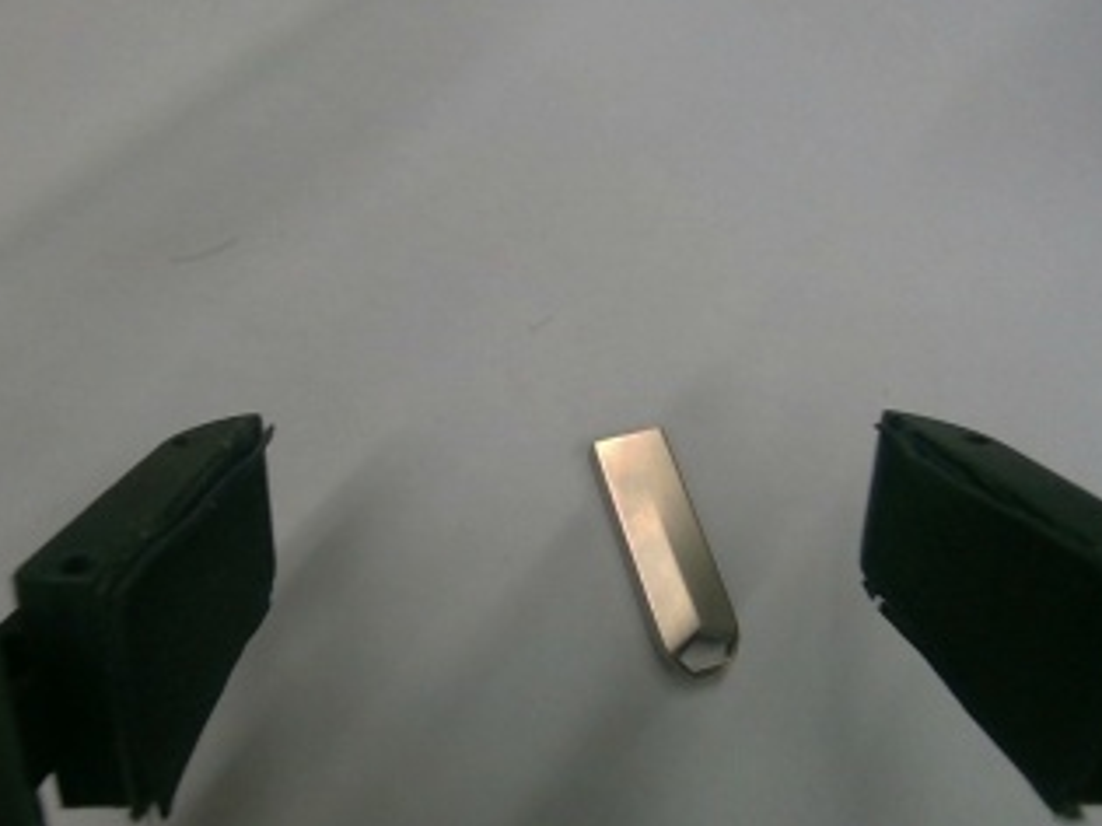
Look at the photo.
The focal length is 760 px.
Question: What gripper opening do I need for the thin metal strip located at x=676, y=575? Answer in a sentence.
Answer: The thin metal strip located at x=676, y=575 is roughly 1.2 cm across.

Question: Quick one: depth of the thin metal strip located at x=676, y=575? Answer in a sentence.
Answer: From the lens, the thin metal strip located at x=676, y=575 is about 11.6 cm away.

